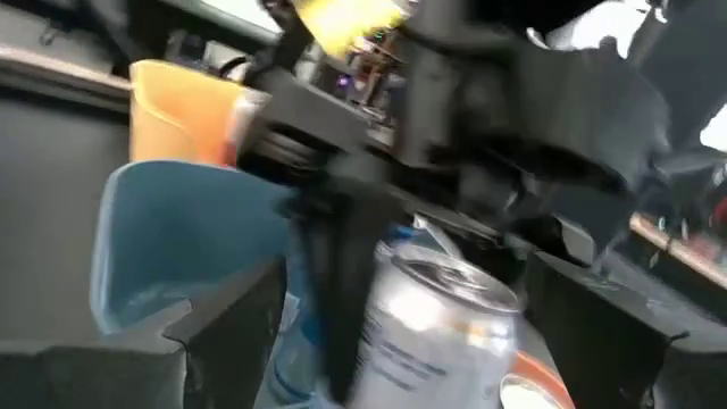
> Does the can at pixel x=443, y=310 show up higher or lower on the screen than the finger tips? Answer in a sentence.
The can at pixel x=443, y=310 is lower in the photo.
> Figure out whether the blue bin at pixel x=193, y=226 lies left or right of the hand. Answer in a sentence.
The side of the gripper that the blue bin at pixel x=193, y=226 is on is the left.
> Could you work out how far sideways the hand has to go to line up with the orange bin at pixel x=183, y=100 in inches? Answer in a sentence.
Laterally, the orange bin at pixel x=183, y=100 lies away from the gripper tips by 9.5 in to the left.
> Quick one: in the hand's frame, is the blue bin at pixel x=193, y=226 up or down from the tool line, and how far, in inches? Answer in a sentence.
The gripper's vertical error to the blue bin at pixel x=193, y=226, expressed in its own frame, is 2.6 in down.
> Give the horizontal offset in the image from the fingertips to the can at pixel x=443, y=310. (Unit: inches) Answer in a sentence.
The horizontal offset in the image from the tool tip to the can at pixel x=443, y=310 is 0.6 in to the right.
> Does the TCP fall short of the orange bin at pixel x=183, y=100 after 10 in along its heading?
Yes.
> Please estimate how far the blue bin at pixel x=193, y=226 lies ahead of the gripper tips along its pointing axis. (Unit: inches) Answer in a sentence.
The along-axis distance from the fingertips to the blue bin at pixel x=193, y=226 works out to 7.1 in.
